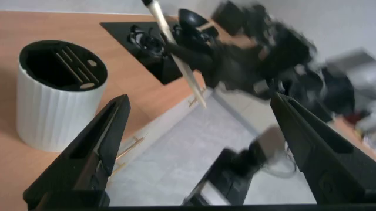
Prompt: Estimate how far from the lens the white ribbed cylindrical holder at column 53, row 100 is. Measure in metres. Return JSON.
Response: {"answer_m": 0.304}

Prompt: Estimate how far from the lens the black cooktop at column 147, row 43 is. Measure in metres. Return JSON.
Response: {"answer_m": 0.943}

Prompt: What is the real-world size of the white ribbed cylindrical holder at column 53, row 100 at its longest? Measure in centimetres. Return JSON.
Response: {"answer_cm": 23.2}

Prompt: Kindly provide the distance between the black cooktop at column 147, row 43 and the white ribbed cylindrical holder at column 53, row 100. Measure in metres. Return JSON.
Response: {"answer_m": 0.709}

